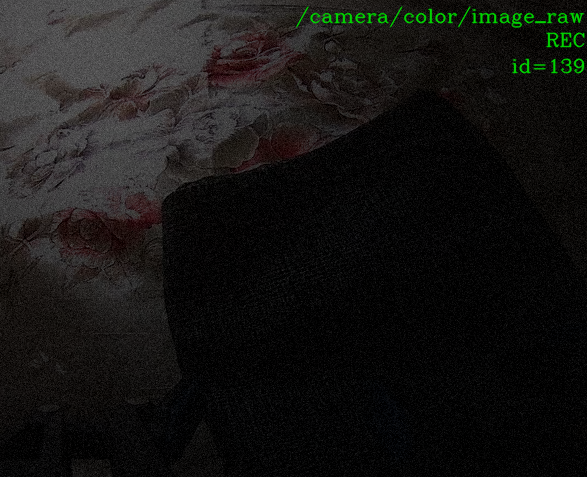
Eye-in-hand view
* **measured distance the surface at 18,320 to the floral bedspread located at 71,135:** 18 centimetres
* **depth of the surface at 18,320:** 23 centimetres
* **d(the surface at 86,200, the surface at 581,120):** 45 centimetres
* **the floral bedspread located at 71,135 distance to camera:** 33 centimetres
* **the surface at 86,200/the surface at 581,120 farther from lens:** The surface at 581,120
